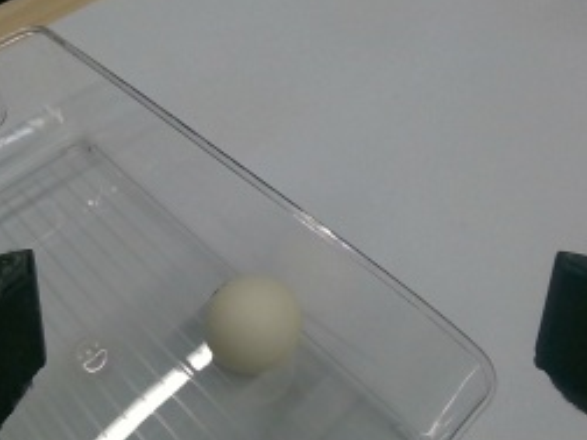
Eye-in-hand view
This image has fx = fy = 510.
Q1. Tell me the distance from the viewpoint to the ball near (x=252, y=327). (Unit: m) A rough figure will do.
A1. 0.20

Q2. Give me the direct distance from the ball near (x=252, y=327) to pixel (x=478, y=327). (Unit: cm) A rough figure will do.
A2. 11

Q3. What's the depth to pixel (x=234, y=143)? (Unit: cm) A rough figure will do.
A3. 32

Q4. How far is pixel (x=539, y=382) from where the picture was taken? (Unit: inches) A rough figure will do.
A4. 9

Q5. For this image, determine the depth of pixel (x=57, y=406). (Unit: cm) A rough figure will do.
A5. 21

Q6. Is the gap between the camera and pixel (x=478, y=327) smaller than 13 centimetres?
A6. Nope.

